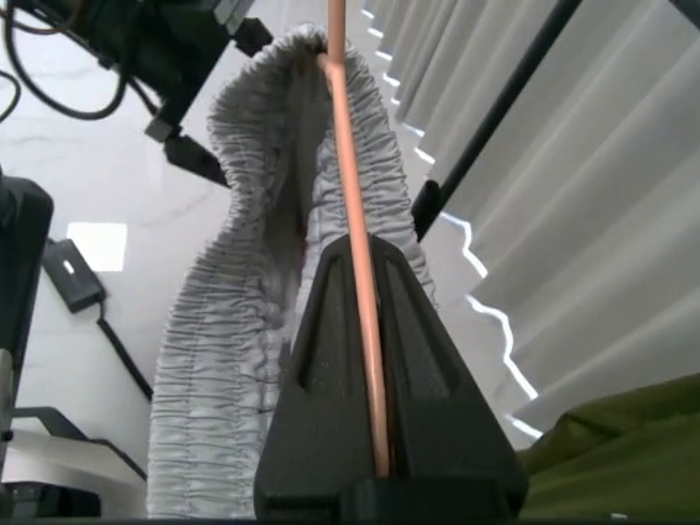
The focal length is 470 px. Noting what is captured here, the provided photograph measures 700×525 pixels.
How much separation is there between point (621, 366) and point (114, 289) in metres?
1.301

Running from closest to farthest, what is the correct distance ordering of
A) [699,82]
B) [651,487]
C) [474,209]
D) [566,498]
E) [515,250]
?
[651,487] → [566,498] → [699,82] → [515,250] → [474,209]

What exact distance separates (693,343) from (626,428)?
57.7cm

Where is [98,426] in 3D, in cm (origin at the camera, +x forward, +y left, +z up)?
(106.8, 59.4, -38.7)

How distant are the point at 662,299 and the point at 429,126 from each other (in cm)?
115.4

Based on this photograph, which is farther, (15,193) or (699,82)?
(699,82)

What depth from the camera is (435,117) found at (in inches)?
75.41

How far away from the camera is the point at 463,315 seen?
5.240 ft

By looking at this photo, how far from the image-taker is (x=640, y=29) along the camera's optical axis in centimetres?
112.5

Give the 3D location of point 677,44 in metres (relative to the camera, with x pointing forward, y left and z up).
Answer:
(1.035, -0.694, 0.464)

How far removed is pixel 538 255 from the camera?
142.7 cm

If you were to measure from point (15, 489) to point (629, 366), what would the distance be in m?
1.263

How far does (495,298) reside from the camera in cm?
160.1

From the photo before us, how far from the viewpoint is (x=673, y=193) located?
42.13 inches

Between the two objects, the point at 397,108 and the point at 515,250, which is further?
the point at 397,108

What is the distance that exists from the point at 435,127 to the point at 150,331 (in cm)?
134.7

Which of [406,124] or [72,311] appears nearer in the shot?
[72,311]

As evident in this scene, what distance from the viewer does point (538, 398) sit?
1344 mm

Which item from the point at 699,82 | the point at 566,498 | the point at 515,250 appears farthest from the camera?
the point at 515,250

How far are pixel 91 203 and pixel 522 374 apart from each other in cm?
143.5

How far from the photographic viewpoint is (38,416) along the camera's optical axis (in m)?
0.844

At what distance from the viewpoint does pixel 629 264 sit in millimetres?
1154

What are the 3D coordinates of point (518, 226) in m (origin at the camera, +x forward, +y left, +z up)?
(1.534, -0.533, 0.115)
